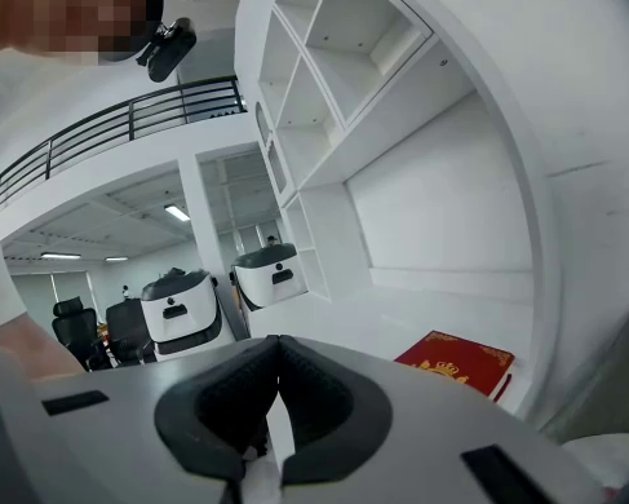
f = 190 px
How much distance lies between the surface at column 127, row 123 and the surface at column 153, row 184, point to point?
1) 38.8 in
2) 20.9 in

1)

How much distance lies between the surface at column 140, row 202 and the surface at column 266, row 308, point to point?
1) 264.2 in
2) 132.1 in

2)

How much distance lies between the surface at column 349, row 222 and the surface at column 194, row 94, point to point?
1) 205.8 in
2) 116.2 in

2)

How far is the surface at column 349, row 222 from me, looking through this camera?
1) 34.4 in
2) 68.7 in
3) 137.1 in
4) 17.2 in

1)

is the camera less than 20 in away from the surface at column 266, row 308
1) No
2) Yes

1)

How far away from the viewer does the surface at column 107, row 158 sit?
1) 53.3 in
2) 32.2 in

1)

